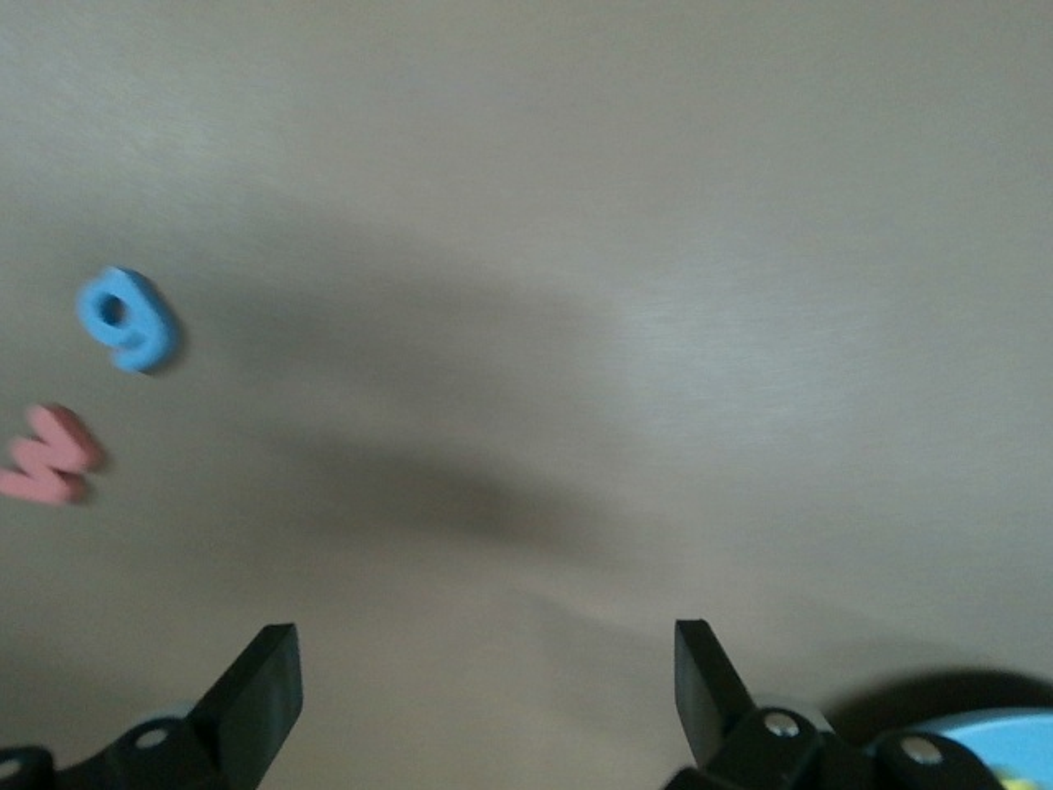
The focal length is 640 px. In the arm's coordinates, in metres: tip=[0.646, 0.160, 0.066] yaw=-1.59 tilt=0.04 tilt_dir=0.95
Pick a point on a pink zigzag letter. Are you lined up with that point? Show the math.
Pink zigzag letter: at (53, 461)
Spot straight below the gripper: (504, 543)
Offset right in the picture ≈ -0.160 m
Offset up in the picture ≈ 0.033 m
Picture right, in the arm's axes = (cos(yaw), sin(yaw)) = (cos(-1.59), sin(-1.59)) = (-0.019, -1.000)
Picture up, in the arm's axes = (-sin(yaw), cos(yaw)) = (1.000, -0.019)
Move = offset right · picture right + offset up · picture up = -0.160 · (-0.019, -1.000) + 0.033 · (1.000, -0.019) = (0.036, 0.159) m
Target = tip + move = (0.646, 0.160) + (0.036, 0.159) = (0.682, 0.319) m
Distance to move = √(0.036² + 0.159²) = 0.163 m
Lined up (within 0.02 m)? 0.163 ≥ 0.02, so no
